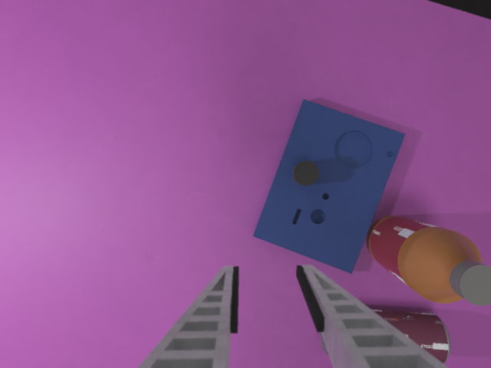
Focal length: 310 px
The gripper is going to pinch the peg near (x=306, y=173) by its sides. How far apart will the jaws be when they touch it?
3 centimetres
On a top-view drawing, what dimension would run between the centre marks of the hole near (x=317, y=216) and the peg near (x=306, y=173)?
6 centimetres
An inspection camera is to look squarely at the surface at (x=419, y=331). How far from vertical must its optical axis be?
36 degrees
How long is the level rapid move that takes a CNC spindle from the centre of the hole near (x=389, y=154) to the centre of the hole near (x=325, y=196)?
9 centimetres
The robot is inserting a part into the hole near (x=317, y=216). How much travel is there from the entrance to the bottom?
1 centimetre
